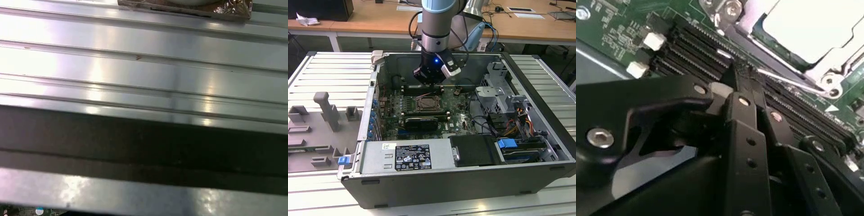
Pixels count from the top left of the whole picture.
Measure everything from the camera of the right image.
What's the distance to the spot at (664, 37) from the camera position? Reply in plain English.
Roughly 153 millimetres from the viewpoint.

How far does the spot at (727, 141) sit from the spot at (838, 73)? Reply in plain English.
106 millimetres

does the spot at (838, 73) sit further than 340 millimetres away from the lens
Answer yes or no.
No

Camera-to-spot at (787, 78) range? Reply in plain English.
Close to 175 millimetres.

